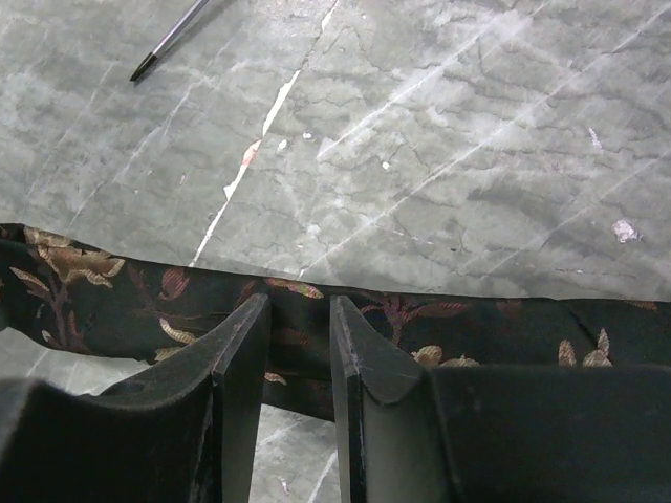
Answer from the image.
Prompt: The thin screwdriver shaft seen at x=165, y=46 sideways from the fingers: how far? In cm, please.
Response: 4.9 left

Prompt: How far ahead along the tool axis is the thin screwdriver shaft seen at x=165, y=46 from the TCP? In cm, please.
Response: 7.9

